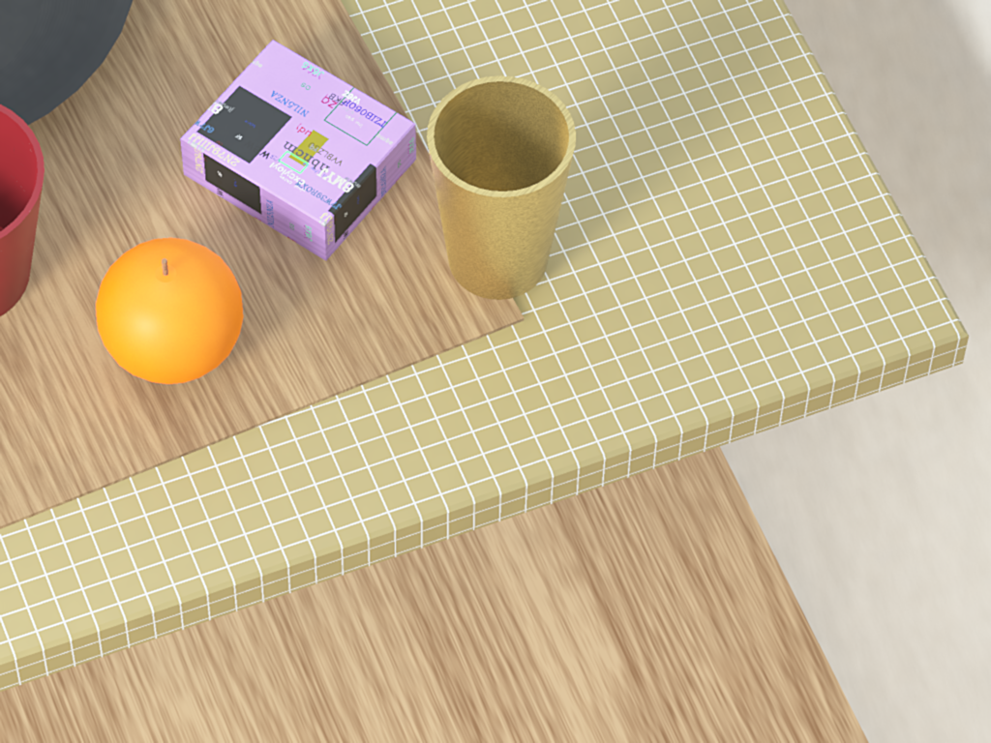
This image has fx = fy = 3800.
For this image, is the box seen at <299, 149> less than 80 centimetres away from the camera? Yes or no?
no
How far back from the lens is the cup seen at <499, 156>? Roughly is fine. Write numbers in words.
one hundred seventy-three centimetres
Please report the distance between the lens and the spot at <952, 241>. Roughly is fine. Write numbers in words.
two hundred four centimetres
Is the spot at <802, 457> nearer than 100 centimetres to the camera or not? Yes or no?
no
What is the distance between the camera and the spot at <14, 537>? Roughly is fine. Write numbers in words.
one hundred sixty-eight centimetres
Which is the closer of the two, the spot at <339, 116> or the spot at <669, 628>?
the spot at <339, 116>
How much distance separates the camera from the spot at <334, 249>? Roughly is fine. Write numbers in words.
one hundred seventy-six centimetres
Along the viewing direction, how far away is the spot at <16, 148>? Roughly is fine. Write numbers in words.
one hundred seventy-one centimetres
